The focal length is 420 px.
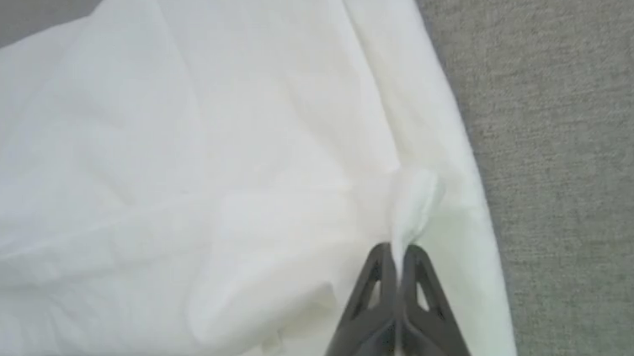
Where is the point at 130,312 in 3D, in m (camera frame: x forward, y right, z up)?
(0.158, -0.067, -0.050)

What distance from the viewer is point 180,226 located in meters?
0.15

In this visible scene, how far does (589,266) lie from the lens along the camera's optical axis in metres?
0.10

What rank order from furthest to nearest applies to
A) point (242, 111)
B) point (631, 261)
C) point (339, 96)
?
point (242, 111)
point (339, 96)
point (631, 261)

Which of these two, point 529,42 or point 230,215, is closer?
point 529,42

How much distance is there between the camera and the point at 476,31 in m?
0.12

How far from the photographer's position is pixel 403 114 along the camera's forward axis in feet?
0.41

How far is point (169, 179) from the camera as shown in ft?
0.53

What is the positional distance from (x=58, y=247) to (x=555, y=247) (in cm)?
17.8

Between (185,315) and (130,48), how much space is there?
0.361ft

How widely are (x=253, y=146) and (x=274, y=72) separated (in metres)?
0.03

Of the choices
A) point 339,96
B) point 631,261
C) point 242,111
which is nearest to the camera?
point 631,261

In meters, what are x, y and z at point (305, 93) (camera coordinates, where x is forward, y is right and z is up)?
(0.140, -0.003, 0.027)

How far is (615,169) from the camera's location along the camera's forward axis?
0.311ft

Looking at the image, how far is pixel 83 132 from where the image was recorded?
0.19 meters

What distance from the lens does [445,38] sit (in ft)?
0.41

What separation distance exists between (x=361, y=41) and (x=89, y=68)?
0.405 feet

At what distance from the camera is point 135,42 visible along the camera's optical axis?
0.18 metres

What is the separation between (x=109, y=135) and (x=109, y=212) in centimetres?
3.3

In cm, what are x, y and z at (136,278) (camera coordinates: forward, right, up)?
(15.9, -6.5, -3.7)

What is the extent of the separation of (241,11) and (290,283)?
96 millimetres

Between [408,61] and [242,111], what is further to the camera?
[242,111]

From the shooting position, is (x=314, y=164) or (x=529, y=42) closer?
(x=529, y=42)
